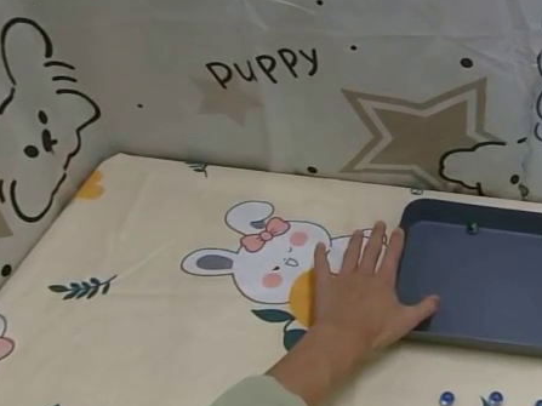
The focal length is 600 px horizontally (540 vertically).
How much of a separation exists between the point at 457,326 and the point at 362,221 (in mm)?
176

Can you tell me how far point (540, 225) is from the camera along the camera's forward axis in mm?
669

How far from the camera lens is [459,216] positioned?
0.701 meters

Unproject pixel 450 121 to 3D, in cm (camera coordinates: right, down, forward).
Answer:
(20.2, -10.3, 66.8)

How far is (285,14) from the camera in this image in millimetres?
614

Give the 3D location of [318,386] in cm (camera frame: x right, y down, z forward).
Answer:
(3.8, 15.7, 49.1)

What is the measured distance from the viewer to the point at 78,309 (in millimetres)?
717

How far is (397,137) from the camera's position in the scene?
71.8 centimetres

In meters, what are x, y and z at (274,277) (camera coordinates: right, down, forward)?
(0.006, 0.091, 0.704)

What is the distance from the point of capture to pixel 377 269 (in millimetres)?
628

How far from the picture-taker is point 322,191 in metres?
0.767

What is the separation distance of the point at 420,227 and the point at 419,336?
153 mm

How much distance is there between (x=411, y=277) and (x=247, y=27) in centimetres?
35.0

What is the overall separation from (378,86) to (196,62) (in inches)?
8.36

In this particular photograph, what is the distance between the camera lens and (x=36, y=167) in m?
0.764

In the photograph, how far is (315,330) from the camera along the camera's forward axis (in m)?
0.544
